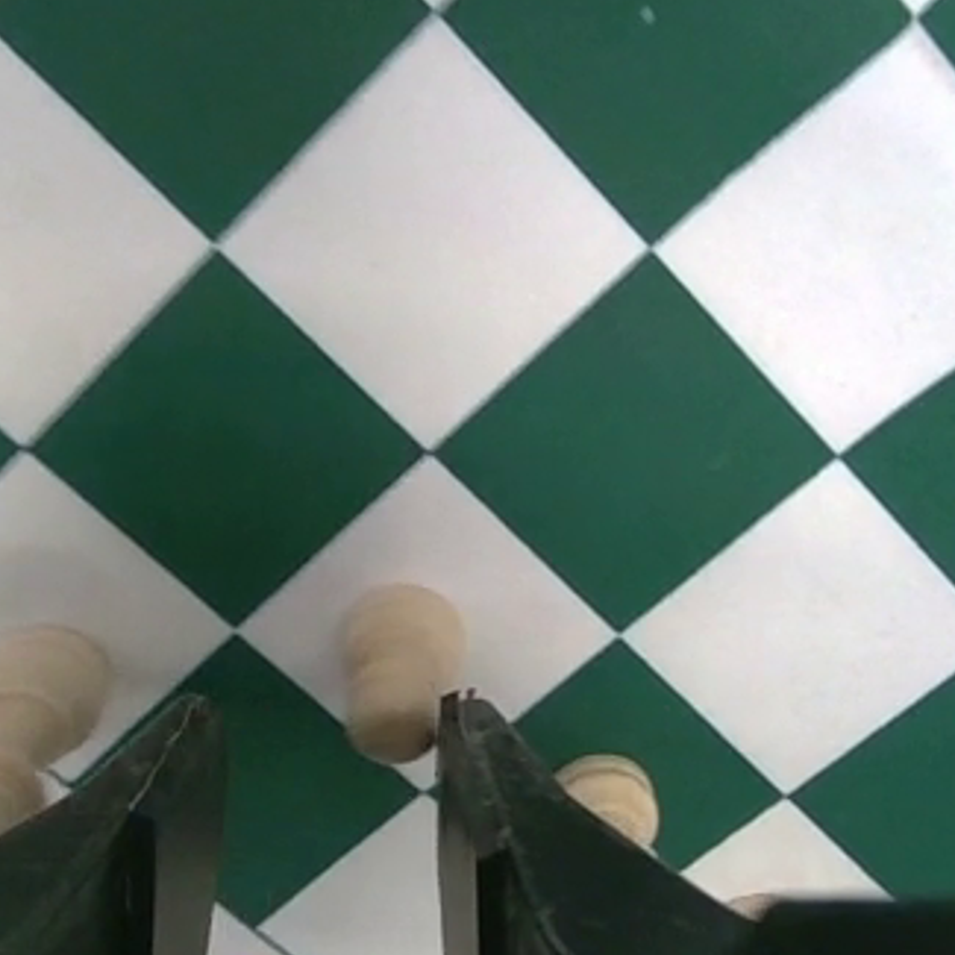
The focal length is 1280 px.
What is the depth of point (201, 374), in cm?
16.1
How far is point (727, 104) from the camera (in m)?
0.145
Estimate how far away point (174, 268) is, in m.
0.155
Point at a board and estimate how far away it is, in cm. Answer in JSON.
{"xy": [894, 283], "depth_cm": 15.3}
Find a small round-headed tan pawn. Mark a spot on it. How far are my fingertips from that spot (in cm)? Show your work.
Where the fingertips would meet: at (322, 728), depth: about 14.9 cm
Small round-headed tan pawn: at (401, 639), depth: about 16.8 cm
Forward = object depth - fingertip depth = 16.8 - 14.9 = 1.9 cm
Right of the fingertips: about 0.9 cm
Down from the fingertips: about -0.9 cm
Straight-line distance = sqrt(forward^2 + right^2 + down^2) = sqrt(1.9^2 + 0.9^2 + (-0.9)^2) = 2.3 cm
